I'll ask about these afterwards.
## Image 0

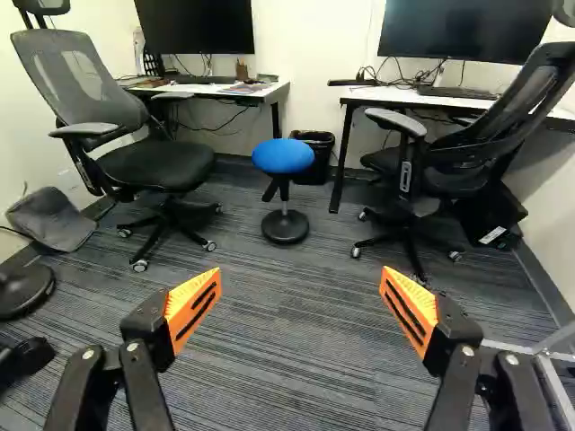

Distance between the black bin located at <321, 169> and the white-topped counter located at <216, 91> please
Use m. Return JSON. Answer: {"result_m": 0.96}
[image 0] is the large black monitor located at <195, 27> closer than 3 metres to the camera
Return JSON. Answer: {"result": true}
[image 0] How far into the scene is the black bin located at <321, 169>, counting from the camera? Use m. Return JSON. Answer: {"result_m": 1.85}
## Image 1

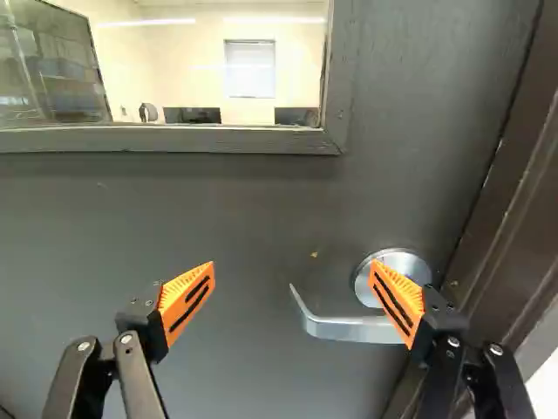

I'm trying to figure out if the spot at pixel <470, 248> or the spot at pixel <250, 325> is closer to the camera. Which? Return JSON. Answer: {"result": "spot at pixel <470, 248>"}
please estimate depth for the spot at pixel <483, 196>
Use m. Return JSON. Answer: {"result_m": 0.20}
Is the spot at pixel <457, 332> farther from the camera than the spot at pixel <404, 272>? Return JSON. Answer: {"result": false}
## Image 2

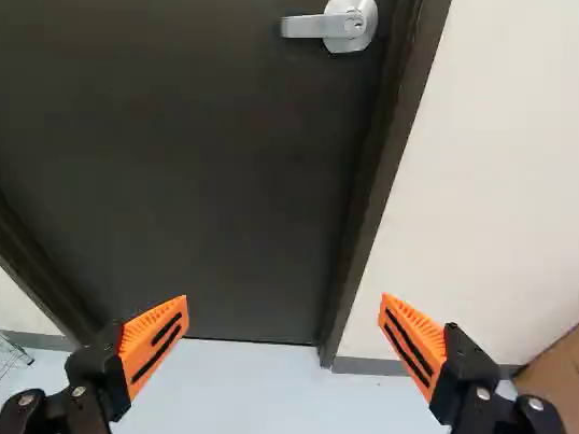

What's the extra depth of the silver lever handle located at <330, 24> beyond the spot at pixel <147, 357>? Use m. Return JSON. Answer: {"result_m": 0.28}
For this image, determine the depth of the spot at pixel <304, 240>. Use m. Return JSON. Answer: {"result_m": 0.70}
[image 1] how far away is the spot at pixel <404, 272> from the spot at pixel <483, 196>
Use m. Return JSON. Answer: {"result_m": 0.11}
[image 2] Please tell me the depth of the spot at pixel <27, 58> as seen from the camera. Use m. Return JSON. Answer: {"result_m": 0.48}
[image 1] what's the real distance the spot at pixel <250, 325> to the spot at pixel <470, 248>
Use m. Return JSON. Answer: {"result_m": 0.29}
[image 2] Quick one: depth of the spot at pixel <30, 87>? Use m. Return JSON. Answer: {"result_m": 0.51}
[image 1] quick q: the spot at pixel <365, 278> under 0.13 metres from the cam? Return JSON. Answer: {"result": false}
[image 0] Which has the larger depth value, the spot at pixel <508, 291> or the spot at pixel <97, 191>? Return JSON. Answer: {"result": "spot at pixel <508, 291>"}
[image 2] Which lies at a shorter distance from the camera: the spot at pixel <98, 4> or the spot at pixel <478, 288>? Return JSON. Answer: {"result": "spot at pixel <98, 4>"}
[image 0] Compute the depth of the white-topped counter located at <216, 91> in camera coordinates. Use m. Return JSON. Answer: {"result_m": 1.34}
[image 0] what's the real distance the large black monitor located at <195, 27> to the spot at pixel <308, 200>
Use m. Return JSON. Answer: {"result_m": 1.39}
